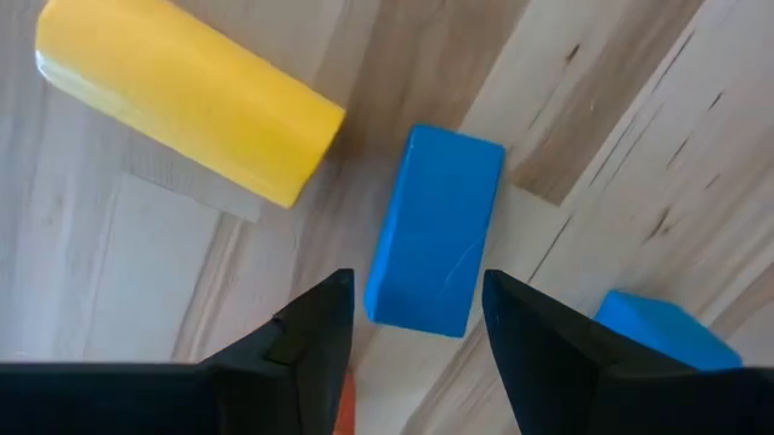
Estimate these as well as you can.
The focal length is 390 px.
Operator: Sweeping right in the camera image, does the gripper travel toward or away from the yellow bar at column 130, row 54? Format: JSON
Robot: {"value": "away from"}
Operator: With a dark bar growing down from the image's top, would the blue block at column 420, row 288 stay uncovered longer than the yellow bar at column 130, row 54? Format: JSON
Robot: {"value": "yes"}
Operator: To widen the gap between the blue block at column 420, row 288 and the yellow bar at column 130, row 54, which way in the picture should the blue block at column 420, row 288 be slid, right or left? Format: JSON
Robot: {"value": "right"}
